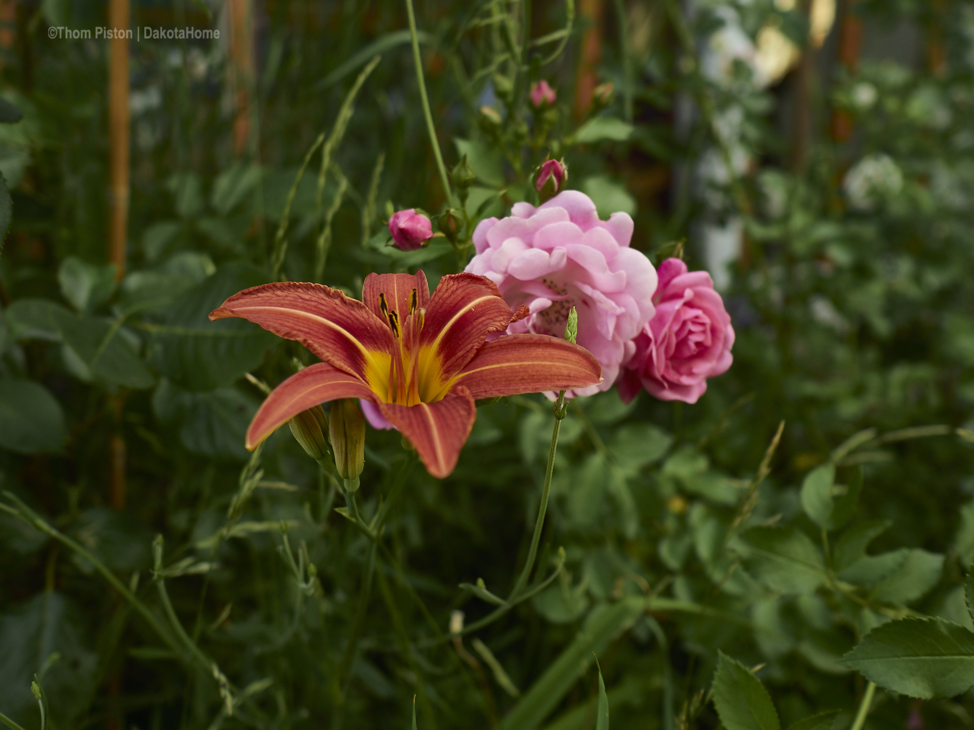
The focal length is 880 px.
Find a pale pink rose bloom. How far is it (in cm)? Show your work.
Position in the image: (570, 276)
Endpoints: (488, 219), (638, 332)
Size in the image = √((638 - 488)² + (332 - 219)²) = 188 px
Actual size ≈ 6.0 cm
Depth = focal length × actual size / size in the image = 880 × 6.0 / 188 = 28.1 cm
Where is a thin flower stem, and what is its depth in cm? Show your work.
Position in the image: (545, 499)
Endpoints: (511, 600), (564, 392)
Size in the image = √((564 - 511)² + (600 - 392)²) = 215 px
Actual size ≈ 6.2 cm
Depth = focal length × actual size / size in the image = 880 × 6.2 / 215 = 25.4 cm
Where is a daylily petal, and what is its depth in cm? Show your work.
Position in the image: (318, 324)
Endpoints: (239, 293), (389, 353)
Size in the image = √((389 - 239)² + (353 - 293)²) = 162 px
Actual size ≈ 4.7 cm
Depth = focal length × actual size / size in the image = 880 × 4.7 / 162 = 25.5 cm
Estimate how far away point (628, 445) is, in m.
0.461
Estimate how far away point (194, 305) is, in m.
0.365
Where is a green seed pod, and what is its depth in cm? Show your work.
Position in the image: (348, 441)
Endpoints: (344, 398), (353, 490)
Size in the image = √((353 - 344)² + (490 - 398)²) = 92 px
Actual size ≈ 2.7 cm
Depth = focal length × actual size / size in the image = 880 × 2.7 / 92 = 25.8 cm
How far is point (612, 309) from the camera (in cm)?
27.3
